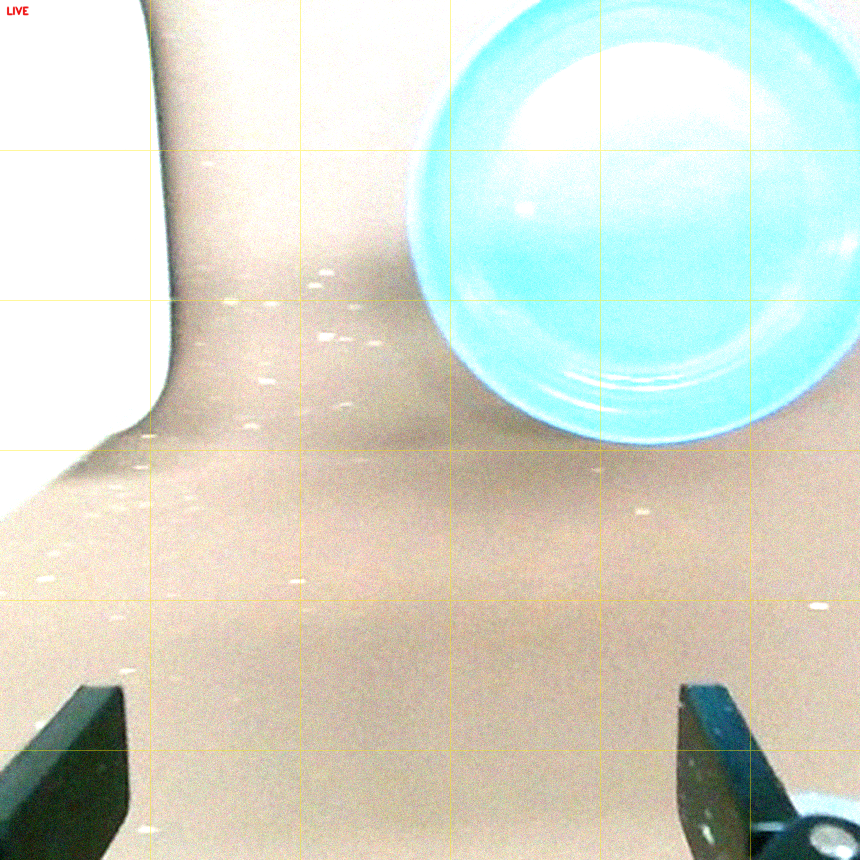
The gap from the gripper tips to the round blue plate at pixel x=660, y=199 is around 28.3cm.
